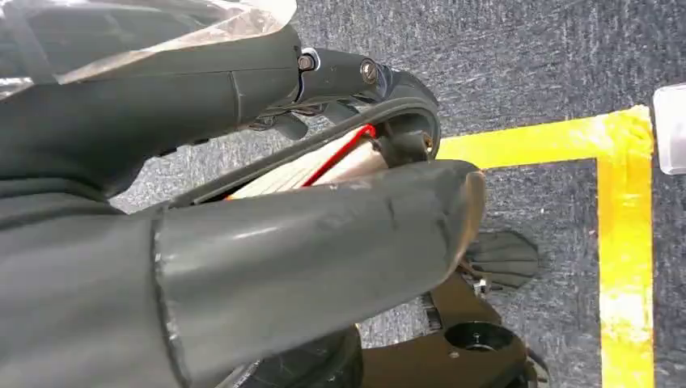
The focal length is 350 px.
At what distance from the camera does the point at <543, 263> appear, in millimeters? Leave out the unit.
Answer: 558
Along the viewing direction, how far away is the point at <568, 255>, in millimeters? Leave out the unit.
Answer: 539
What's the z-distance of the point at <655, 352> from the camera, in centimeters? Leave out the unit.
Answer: 49.3
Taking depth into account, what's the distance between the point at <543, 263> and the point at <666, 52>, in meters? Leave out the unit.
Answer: 0.337
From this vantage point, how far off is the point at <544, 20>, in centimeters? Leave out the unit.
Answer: 52.7
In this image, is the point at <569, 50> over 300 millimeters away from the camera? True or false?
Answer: True.
